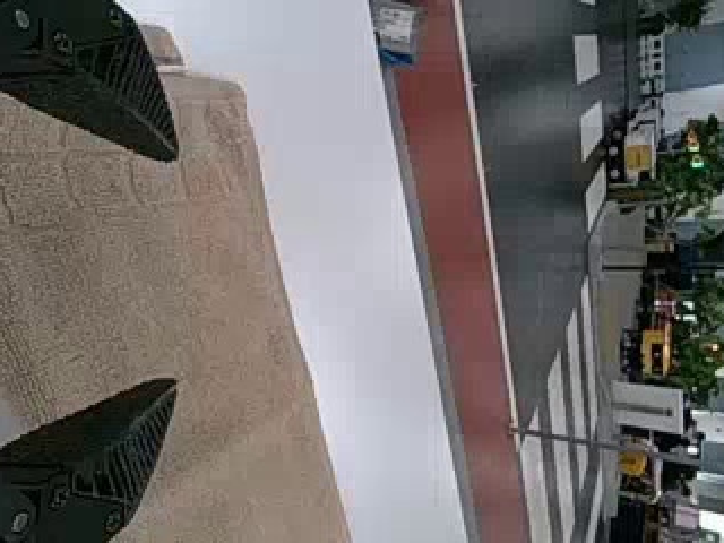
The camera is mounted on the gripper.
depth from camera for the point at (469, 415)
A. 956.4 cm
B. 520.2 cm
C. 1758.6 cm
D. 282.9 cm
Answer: D
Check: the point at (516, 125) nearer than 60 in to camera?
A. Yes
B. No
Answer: B
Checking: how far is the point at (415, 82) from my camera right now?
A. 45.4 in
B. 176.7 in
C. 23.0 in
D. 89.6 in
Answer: D
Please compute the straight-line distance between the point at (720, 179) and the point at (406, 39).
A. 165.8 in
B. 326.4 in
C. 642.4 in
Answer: B
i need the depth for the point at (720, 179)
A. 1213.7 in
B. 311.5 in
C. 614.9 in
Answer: B
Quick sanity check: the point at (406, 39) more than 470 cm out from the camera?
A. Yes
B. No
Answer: B
